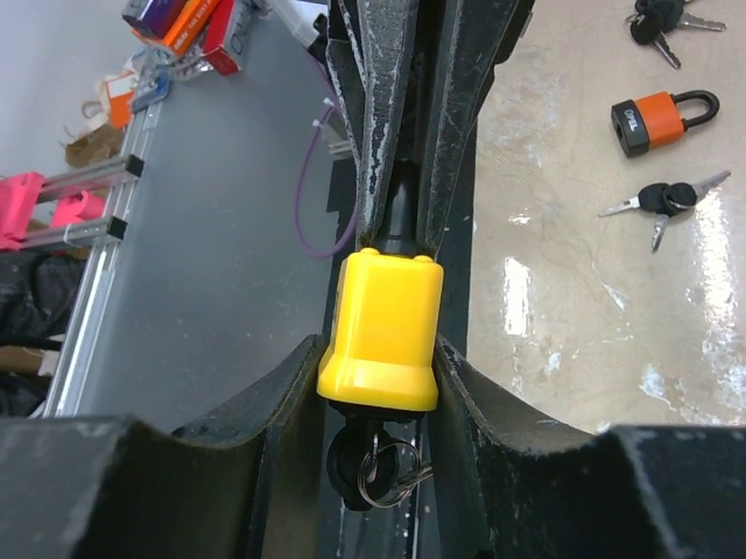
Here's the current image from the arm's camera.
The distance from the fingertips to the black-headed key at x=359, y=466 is 46 millimeters.
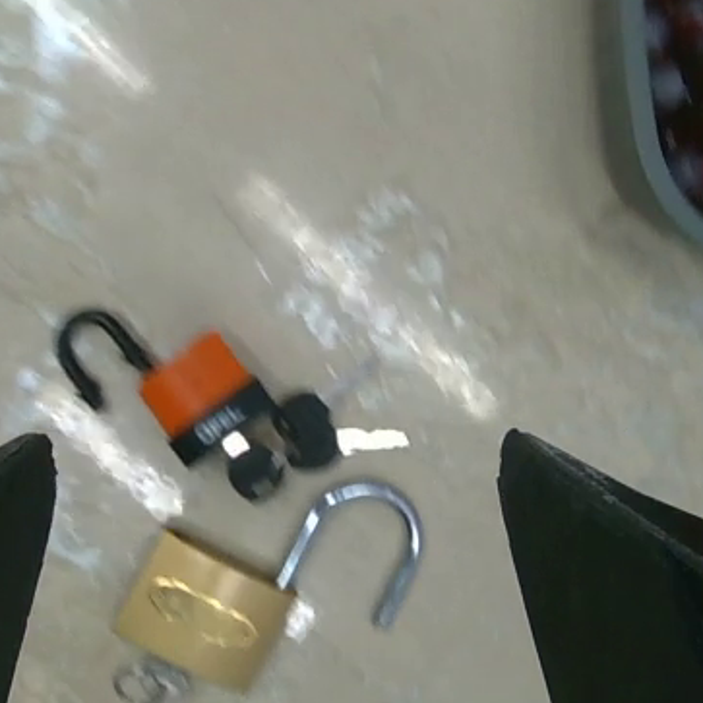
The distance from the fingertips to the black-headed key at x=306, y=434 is 178 millimeters.
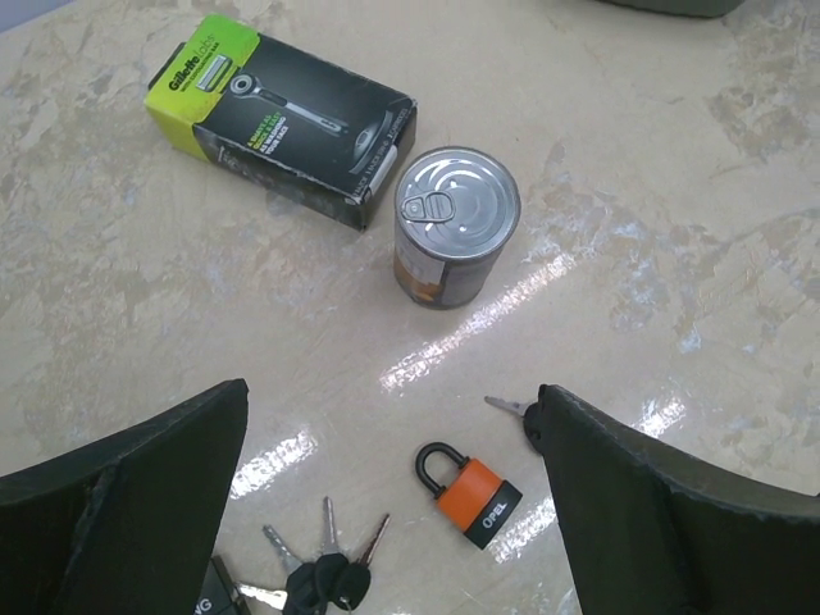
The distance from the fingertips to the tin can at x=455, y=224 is 166 millimeters.
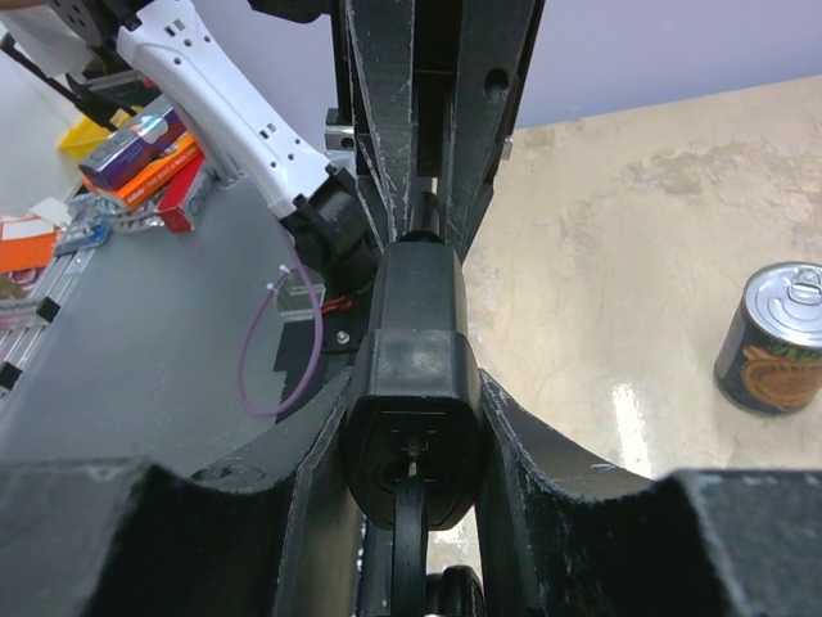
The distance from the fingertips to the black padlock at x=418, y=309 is 48 millimeters.
